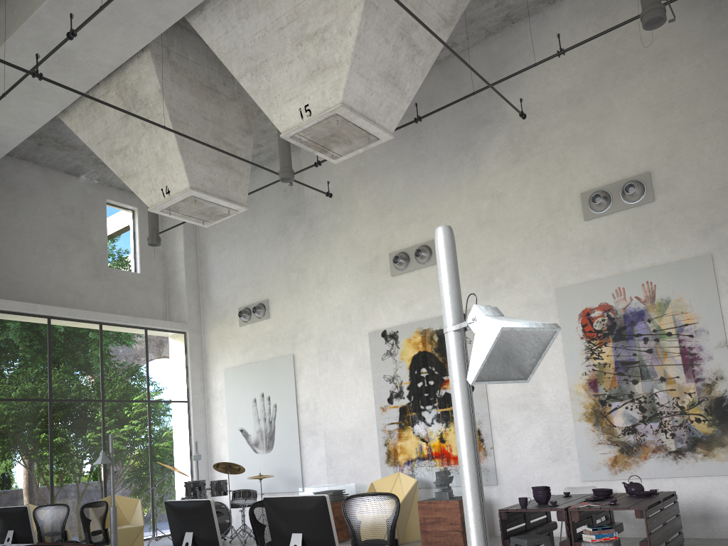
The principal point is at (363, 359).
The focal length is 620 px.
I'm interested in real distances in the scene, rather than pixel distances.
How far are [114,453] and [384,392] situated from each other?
77.3ft

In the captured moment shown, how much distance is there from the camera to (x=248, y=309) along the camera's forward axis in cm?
1491

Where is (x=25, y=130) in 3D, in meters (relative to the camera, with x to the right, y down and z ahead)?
(-6.11, -4.14, 11.26)

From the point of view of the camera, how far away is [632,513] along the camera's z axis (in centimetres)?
907

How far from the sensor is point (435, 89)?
38.1ft

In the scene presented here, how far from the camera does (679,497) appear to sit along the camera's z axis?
872cm

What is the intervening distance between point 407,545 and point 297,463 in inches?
165

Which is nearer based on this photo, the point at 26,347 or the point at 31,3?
the point at 31,3

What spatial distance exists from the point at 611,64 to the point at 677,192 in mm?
2368

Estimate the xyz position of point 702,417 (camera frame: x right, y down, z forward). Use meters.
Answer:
(4.65, 0.80, 8.59)

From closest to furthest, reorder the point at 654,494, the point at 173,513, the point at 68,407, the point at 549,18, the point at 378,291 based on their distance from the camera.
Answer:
the point at 173,513, the point at 654,494, the point at 549,18, the point at 378,291, the point at 68,407

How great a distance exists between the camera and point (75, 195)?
14652mm

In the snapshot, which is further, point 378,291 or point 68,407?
point 68,407

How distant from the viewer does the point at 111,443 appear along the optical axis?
911cm

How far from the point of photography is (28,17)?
8.56 meters

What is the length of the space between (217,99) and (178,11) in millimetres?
1845

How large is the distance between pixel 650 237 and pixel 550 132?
246 cm

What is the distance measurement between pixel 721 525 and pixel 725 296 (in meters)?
3.08

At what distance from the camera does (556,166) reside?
33.1 ft

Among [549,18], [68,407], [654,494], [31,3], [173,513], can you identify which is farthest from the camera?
[68,407]

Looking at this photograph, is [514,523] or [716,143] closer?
[514,523]

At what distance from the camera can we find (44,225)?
13.9 metres

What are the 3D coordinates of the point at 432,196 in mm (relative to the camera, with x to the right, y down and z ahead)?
(1263, -3005, 11492)
